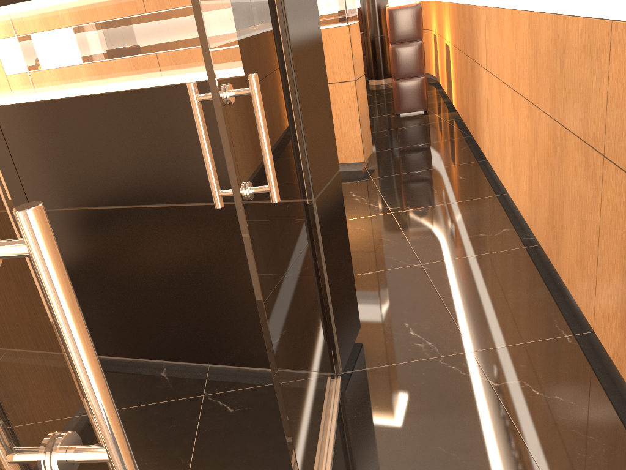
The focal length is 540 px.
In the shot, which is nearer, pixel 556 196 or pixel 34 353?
pixel 34 353

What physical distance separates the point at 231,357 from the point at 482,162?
3.63m

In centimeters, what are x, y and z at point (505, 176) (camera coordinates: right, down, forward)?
(152, -46, 430)

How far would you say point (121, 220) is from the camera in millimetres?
2573

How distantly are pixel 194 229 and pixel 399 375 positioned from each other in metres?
1.18

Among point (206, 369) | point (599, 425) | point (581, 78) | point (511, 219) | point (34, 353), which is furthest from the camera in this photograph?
point (511, 219)

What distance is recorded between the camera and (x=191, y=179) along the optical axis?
7.74 feet

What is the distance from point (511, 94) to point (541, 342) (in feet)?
6.31

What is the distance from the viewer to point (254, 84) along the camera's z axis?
4.13 ft

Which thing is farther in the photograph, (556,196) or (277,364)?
(556,196)

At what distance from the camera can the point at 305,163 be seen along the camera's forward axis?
217 cm

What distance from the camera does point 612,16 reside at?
1993 millimetres

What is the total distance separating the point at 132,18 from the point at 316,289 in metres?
1.31

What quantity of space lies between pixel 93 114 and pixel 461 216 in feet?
9.26

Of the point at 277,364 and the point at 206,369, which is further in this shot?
the point at 206,369

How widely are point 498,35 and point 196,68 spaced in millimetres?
2798

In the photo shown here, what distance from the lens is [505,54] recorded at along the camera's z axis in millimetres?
3888

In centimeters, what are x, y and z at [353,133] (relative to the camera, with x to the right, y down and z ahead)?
(41, -104, 555)

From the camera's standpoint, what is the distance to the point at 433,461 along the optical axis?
6.81ft

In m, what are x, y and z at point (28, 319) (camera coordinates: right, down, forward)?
(-0.29, 0.09, 0.55)

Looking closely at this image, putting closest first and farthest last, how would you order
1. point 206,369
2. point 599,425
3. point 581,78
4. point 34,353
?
point 34,353
point 599,425
point 581,78
point 206,369

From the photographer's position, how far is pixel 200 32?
1.17 meters

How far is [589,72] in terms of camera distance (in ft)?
7.43
